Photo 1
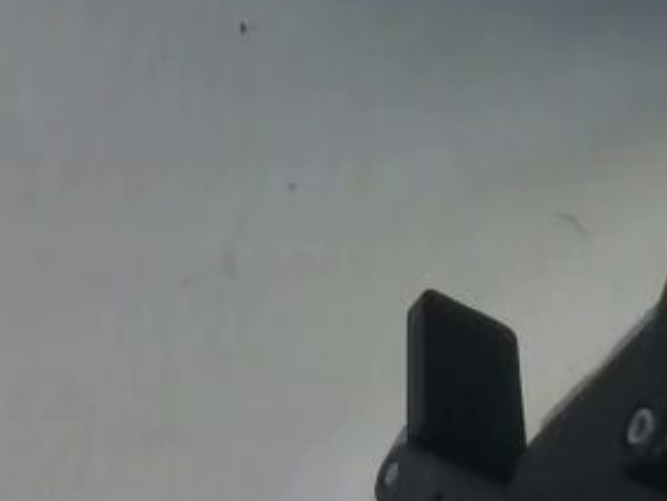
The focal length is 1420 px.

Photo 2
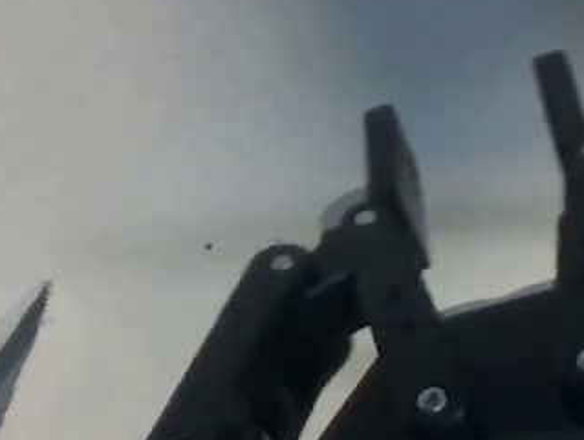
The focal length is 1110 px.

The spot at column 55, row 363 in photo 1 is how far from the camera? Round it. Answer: The depth of the spot at column 55, row 363 in photo 1 is 54 cm.
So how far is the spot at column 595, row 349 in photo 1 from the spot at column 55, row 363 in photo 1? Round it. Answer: The spot at column 595, row 349 in photo 1 and the spot at column 55, row 363 in photo 1 sit about 21 cm from each other.
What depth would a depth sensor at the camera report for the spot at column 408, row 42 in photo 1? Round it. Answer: From the lens, the spot at column 408, row 42 in photo 1 is about 51 cm away.
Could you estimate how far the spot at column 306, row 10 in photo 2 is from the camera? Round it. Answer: The spot at column 306, row 10 in photo 2 is at a depth of 47 cm.
